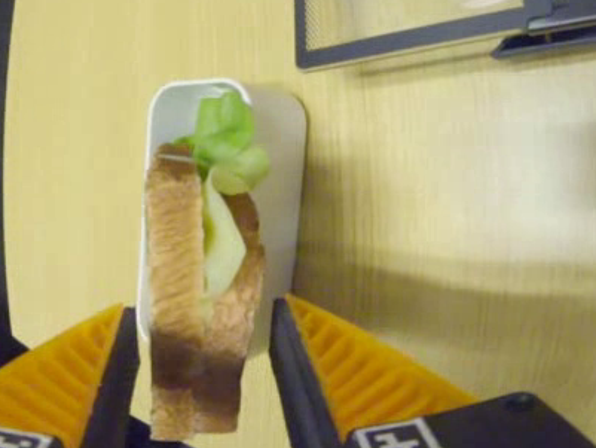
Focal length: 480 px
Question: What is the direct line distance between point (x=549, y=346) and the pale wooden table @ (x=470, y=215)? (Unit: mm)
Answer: 75

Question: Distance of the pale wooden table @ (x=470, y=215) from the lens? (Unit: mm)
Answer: 190

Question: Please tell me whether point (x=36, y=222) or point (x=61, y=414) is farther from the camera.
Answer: point (x=36, y=222)

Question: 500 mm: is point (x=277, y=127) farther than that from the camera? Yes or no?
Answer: No.

